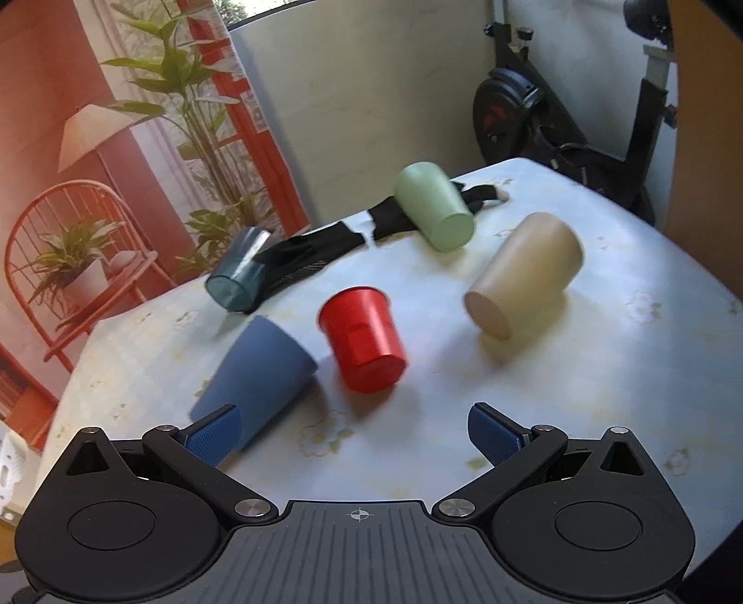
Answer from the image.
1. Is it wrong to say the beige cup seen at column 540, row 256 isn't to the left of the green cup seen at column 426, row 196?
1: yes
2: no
2
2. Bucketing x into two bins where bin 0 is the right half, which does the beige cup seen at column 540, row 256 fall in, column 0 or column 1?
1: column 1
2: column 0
2
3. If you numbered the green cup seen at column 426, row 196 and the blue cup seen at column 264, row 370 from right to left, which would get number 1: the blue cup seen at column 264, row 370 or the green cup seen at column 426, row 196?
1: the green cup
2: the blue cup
1
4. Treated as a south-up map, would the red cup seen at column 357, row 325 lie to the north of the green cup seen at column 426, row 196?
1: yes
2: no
1
